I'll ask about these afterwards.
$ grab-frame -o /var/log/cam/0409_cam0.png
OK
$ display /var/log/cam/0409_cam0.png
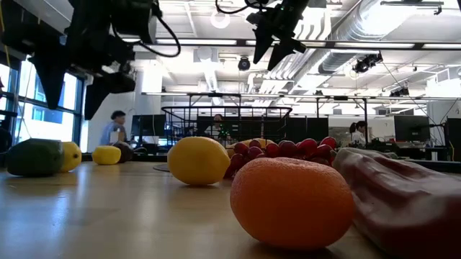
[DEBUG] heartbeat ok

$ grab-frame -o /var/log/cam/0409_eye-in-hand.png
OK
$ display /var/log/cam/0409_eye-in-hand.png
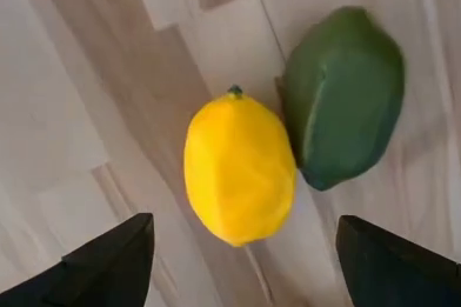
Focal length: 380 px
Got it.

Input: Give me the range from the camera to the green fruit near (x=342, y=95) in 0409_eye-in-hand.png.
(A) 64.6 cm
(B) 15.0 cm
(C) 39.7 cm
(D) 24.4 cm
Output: (B)
